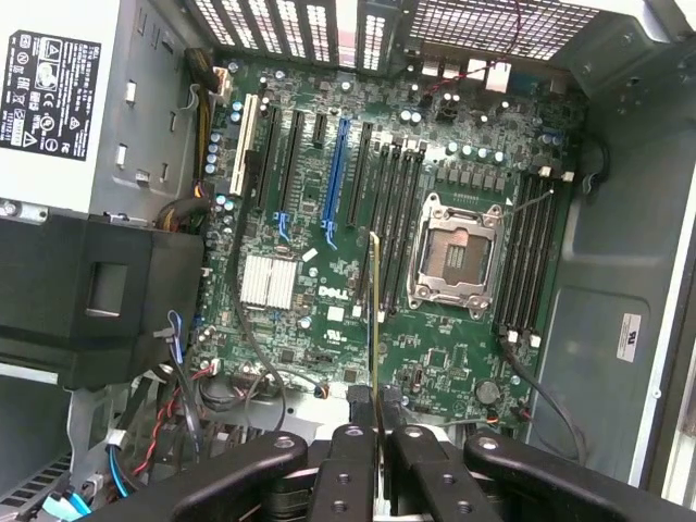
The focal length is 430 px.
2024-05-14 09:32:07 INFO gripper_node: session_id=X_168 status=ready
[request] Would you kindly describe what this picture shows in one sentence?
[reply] The picture shows the inside of a computer with a green Dell motherboard, cables and expansion slots, with a black gripper reaching in from the bottom edge.
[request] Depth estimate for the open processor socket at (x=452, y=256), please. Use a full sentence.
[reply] The depth at the open processor socket at (x=452, y=256) is 38.2 cm.
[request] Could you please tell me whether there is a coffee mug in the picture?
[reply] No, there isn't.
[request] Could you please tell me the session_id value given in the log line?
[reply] X_168
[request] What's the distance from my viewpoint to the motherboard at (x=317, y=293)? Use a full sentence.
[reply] The camera sees the motherboard at (x=317, y=293) at a depth of 38.7 cm.
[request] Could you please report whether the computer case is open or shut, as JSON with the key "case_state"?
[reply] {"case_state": "open"}
